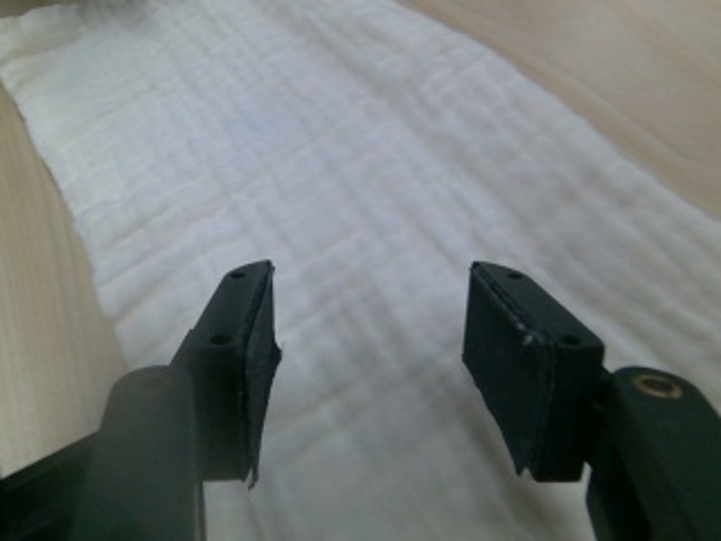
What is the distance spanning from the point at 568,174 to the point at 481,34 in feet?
0.23

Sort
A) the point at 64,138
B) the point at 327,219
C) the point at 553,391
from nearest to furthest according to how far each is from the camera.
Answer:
the point at 553,391
the point at 327,219
the point at 64,138

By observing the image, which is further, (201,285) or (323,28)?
(323,28)

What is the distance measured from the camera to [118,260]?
15.0cm

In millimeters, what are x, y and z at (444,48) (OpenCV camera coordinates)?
(30, -81, 180)

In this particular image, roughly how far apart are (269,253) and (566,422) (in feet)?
0.32

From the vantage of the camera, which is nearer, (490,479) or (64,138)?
(490,479)

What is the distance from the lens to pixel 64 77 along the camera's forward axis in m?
0.20

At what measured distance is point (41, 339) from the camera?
139 millimetres

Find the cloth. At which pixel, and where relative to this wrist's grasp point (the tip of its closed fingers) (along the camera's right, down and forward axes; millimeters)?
(325, 145), offset (-13, -48, 50)

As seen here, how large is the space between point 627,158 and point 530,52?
5.4 cm

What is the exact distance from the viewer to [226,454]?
7.2cm

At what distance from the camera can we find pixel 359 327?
13.1 centimetres

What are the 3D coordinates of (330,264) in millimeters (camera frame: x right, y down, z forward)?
(-9, -2, 141)

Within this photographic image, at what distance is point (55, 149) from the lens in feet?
0.59

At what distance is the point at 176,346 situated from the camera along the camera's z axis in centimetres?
13.4

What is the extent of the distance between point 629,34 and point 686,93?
0.03m

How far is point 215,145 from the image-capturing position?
169 mm
